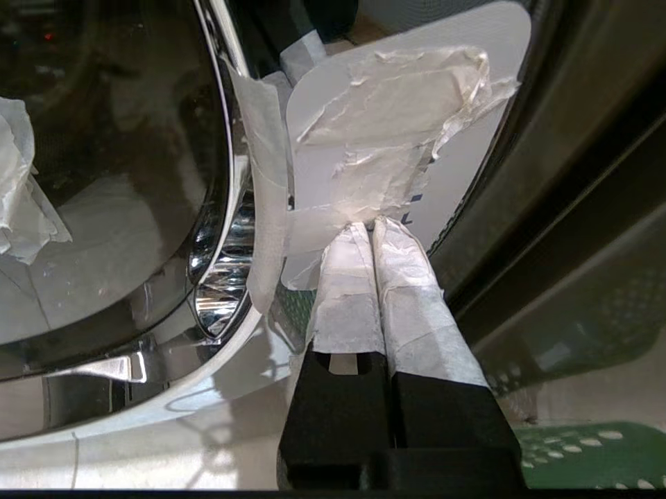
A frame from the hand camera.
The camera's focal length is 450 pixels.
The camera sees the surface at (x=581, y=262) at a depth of 23.1 cm.
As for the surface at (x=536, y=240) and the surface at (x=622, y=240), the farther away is the surface at (x=536, y=240).
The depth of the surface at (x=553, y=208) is 22.5 cm.
